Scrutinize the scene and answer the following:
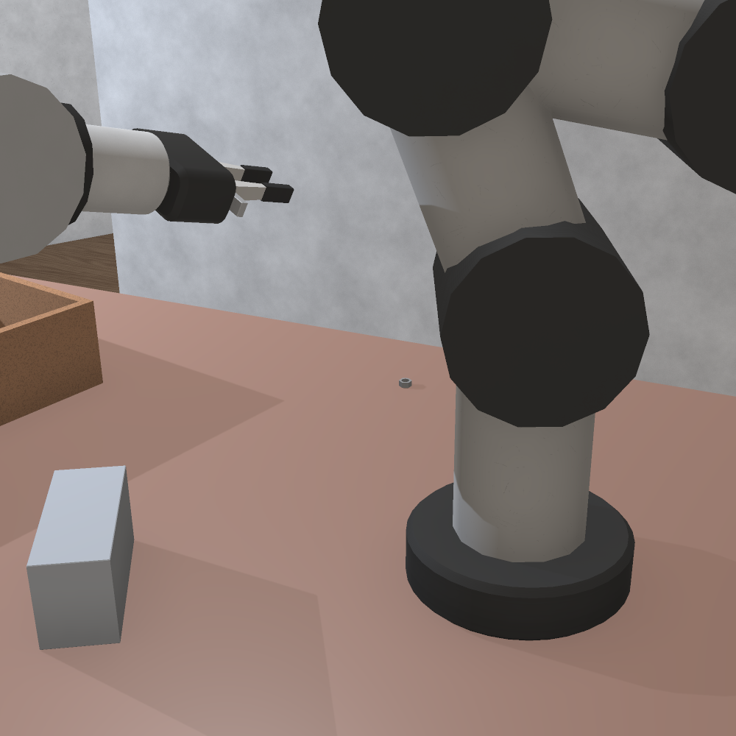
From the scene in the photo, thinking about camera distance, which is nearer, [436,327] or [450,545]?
[450,545]

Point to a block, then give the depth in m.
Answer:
[82, 558], 0.575 m

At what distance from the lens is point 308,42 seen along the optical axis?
1.311 meters

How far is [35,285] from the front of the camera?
3.055 feet

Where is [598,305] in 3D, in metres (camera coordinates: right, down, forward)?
(0.113, -0.030, 0.524)

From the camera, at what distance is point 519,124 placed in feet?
1.682

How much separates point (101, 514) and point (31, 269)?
3.145 metres

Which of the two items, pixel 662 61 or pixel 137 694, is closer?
pixel 662 61

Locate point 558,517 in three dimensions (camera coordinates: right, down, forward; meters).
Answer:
(0.106, 0.083, 0.595)

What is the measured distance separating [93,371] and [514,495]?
0.456 metres

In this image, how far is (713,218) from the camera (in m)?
1.176

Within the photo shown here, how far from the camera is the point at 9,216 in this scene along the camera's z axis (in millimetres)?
623

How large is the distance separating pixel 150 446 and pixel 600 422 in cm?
34.9

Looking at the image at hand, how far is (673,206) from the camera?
46.86 inches

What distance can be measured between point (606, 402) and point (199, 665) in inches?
10.14

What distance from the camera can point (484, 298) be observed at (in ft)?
1.718

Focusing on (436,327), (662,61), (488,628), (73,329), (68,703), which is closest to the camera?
(662,61)

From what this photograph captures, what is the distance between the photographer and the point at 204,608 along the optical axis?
24.59 inches
